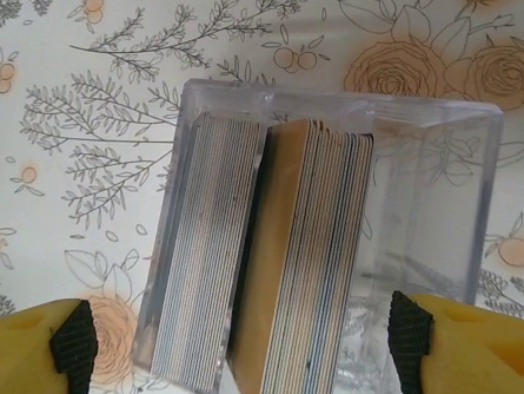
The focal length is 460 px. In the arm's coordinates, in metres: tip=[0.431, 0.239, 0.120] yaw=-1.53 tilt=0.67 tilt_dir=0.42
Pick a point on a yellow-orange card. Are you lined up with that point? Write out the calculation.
Yellow-orange card: at (279, 273)
Where the gripper would land if lowered straight down: (277, 293)
Gap right in the picture ≈ 0.000 m
Gap up in the picture ≈ 0.005 m
Picture right, in the arm's axes = (cos(yaw), sin(yaw)) = (cos(-1.53), sin(-1.53)) = (0.041, -0.999)
Picture up, in the arm's axes = (-sin(yaw), cos(yaw)) = (0.999, 0.041)
Move = gap right · picture right + gap up · picture up = 0.000 · (0.041, -0.999) + 0.005 · (0.999, 0.041) = (0.005, 0.000) m
New position = tip + move = (0.431, 0.239) + (0.005, 0.000) = (0.436, 0.239) m
Length of the move = √(0.005² + 0.000²) = 0.005 m
Lined up (within 0.02 m)? 0.005 < 0.02, so yes
